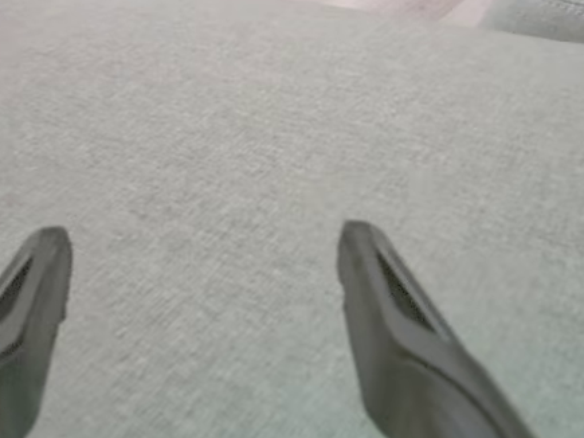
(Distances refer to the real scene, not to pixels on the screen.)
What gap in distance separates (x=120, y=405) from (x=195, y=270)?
46 millimetres

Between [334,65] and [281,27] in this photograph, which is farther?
[281,27]

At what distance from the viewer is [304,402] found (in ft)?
0.49

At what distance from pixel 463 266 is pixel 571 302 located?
0.085 feet

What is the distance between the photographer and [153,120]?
0.824 ft

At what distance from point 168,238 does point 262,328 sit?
0.05 metres

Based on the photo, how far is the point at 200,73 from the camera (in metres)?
0.29

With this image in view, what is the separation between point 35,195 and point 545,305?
0.16 meters

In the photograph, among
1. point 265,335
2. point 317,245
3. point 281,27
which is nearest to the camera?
point 265,335

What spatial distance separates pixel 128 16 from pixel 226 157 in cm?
17.1

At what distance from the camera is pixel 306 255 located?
0.19 metres

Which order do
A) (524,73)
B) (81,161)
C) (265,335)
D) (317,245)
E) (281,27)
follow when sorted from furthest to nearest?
(281,27) → (524,73) → (81,161) → (317,245) → (265,335)

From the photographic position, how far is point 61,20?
356 millimetres

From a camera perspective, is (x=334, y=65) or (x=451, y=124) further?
(x=334, y=65)

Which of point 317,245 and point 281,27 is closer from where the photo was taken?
point 317,245

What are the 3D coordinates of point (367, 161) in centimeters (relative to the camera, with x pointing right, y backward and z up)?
(2.4, -22.4, 1.9)

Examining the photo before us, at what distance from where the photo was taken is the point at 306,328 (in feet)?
0.55

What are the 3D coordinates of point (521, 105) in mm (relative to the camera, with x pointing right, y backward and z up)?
(83, -256, 42)

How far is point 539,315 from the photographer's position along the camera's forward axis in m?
0.17

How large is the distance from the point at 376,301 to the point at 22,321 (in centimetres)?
4.7

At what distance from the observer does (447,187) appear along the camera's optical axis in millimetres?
211

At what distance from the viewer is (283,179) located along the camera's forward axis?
21.6cm

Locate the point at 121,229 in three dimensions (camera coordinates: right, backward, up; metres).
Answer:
(-0.053, -0.200, -0.003)
